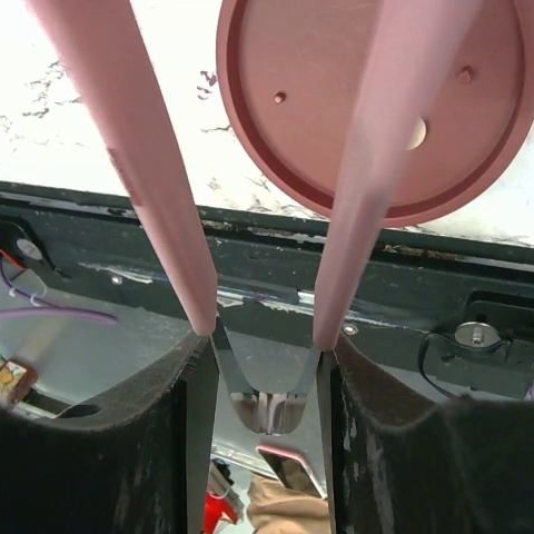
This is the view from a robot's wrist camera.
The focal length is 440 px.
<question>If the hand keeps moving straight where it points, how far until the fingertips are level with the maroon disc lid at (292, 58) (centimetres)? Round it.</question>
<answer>13 cm</answer>
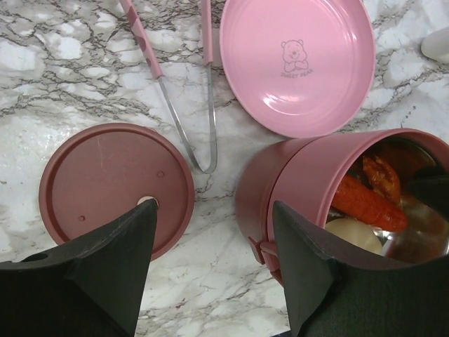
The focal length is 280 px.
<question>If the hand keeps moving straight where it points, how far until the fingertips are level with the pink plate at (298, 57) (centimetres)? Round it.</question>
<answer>24 cm</answer>
